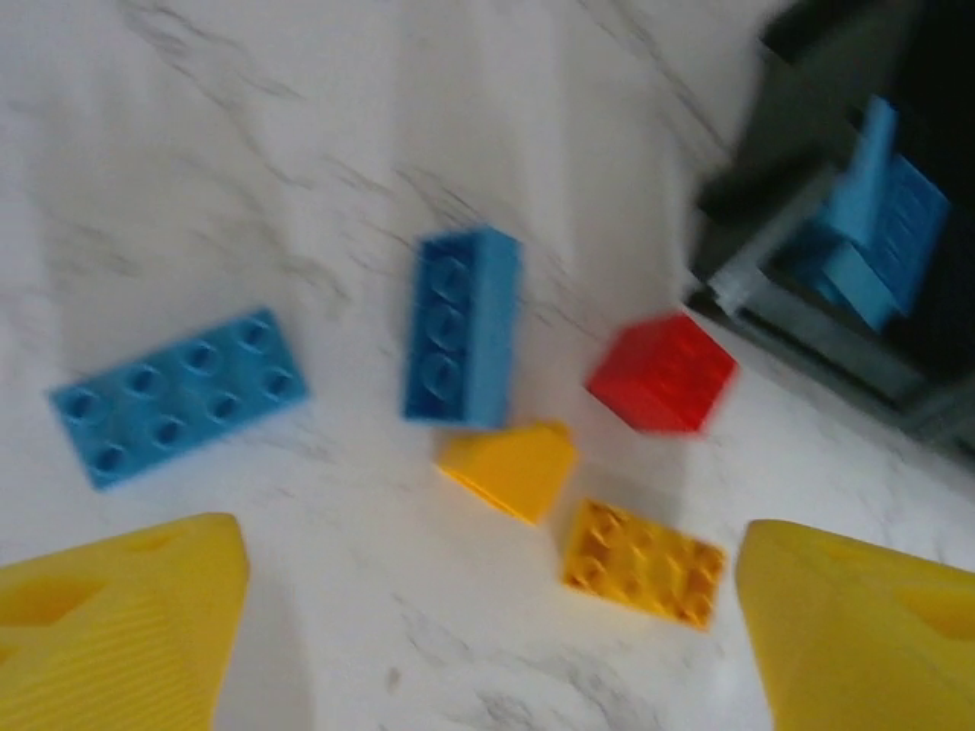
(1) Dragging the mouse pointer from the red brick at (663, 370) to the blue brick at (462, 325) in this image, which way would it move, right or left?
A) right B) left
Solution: B
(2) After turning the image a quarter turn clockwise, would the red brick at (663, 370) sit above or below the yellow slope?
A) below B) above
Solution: A
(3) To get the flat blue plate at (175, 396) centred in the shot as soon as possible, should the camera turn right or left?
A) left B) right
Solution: A
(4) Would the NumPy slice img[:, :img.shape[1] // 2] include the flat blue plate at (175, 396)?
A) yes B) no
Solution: A
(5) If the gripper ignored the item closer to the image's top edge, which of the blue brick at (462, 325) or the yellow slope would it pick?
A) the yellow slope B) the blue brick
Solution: A
